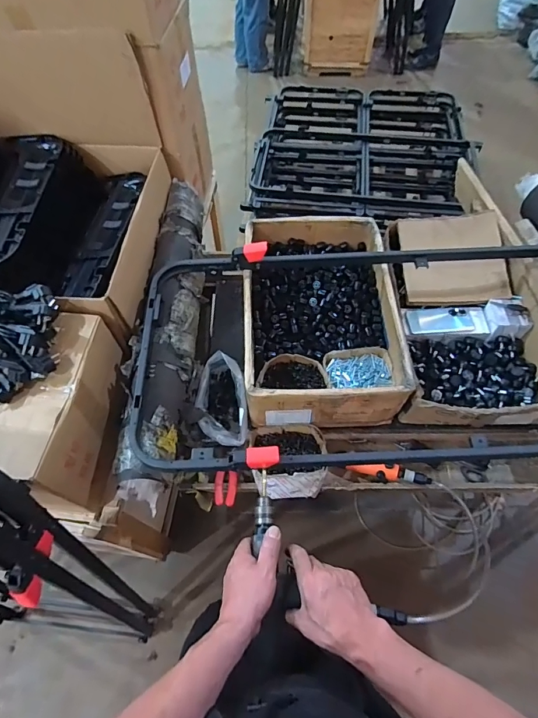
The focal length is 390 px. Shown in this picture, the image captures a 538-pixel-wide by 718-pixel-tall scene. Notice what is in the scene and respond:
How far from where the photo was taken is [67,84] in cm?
100.3

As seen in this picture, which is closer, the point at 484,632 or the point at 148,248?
the point at 148,248

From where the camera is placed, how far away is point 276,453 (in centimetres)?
65.6

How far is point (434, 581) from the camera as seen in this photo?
4.417 feet

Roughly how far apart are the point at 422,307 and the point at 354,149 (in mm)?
1469

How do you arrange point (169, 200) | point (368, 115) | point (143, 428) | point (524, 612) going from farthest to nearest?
1. point (368, 115)
2. point (524, 612)
3. point (169, 200)
4. point (143, 428)

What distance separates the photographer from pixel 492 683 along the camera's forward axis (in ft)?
4.509

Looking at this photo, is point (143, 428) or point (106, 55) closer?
point (143, 428)

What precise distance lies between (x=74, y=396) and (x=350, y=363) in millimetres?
614

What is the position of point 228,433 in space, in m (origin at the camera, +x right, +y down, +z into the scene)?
(-0.094, 0.173, 0.916)

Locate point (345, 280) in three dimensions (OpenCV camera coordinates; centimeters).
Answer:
(20.8, -21.4, 106.8)

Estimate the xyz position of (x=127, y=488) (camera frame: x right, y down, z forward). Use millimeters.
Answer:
(-262, 238, 727)

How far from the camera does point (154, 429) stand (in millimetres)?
761

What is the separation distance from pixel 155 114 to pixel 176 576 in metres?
1.446

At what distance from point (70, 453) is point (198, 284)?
47.3 centimetres

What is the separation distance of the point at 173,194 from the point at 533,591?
1741mm

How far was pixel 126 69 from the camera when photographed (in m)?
0.935

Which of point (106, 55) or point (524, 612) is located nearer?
point (106, 55)

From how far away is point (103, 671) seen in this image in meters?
1.239

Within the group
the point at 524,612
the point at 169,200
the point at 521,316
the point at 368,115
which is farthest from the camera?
the point at 368,115

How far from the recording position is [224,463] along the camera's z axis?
67.8cm

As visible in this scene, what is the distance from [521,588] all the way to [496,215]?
4.137 ft

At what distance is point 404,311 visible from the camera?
1.024m
